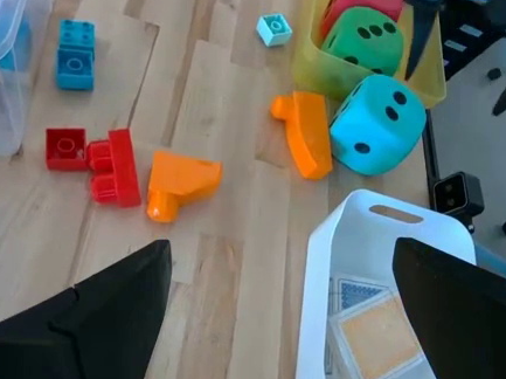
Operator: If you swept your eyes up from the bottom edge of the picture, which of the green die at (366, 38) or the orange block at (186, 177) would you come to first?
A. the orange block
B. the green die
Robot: A
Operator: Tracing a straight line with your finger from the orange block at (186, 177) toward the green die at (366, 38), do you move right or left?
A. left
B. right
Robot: B
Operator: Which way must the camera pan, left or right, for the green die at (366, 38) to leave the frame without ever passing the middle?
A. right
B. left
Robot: B
